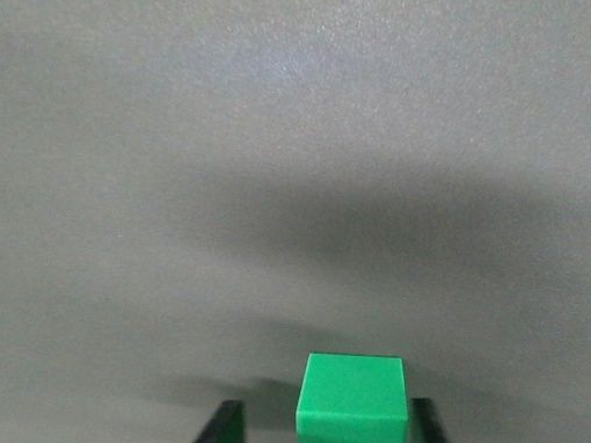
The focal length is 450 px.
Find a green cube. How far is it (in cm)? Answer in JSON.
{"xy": [351, 409], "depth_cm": 14.2}
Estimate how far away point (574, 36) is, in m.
0.128
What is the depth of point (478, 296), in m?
0.159
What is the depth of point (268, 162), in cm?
14.4
